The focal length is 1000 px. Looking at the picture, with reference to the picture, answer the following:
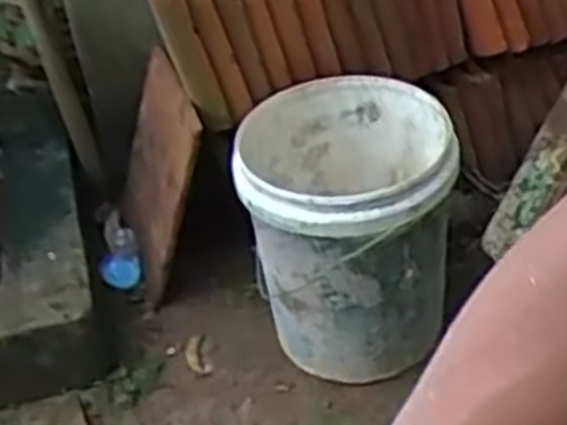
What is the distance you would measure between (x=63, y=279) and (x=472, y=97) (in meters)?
0.729

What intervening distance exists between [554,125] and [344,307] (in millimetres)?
504

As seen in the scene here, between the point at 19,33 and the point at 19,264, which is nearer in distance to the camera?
the point at 19,264

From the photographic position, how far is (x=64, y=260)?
61.60 inches

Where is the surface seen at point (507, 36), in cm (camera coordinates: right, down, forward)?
(37.0, -29.1, 163.4)

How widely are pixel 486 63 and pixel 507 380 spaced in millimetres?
1318

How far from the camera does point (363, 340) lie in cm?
142.6

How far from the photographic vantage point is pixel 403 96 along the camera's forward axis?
1.486 m

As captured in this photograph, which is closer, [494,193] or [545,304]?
[545,304]

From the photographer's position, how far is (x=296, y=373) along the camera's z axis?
4.915ft

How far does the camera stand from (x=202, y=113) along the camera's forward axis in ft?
5.001

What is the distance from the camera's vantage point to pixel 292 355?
149.6 cm

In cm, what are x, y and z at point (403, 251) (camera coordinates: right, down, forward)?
(16.3, 5.3, 135.6)

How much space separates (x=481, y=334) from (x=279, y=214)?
2.883 ft

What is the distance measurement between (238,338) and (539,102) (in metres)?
0.669

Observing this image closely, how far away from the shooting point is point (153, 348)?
5.183 ft

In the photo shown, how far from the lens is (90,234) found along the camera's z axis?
1.847 meters

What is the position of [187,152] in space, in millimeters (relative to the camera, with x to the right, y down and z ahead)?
(-140, -89, 1485)

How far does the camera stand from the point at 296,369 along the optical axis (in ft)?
4.932

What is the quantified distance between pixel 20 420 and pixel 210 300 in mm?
350

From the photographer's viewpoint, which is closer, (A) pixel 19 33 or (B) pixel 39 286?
(B) pixel 39 286

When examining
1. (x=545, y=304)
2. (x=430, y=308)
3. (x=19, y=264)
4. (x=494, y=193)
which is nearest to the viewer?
(x=545, y=304)

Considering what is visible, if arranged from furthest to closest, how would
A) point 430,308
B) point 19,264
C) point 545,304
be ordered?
1. point 19,264
2. point 430,308
3. point 545,304
